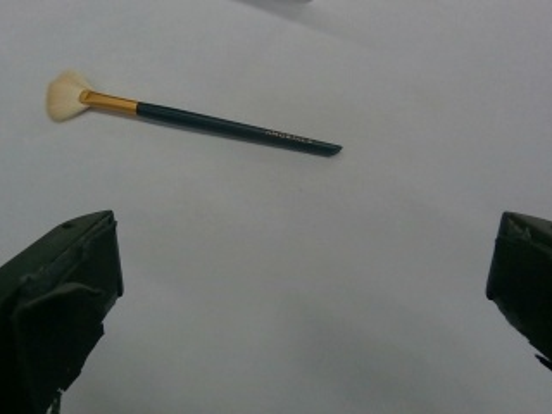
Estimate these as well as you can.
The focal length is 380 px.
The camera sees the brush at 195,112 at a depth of 20.4 centimeters.
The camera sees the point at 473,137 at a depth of 19.6 centimeters.
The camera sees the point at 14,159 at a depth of 19.2 centimeters.
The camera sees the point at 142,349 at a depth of 15.3 centimeters.
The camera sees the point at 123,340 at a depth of 15.4 centimeters.
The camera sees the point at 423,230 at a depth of 17.4 centimeters.
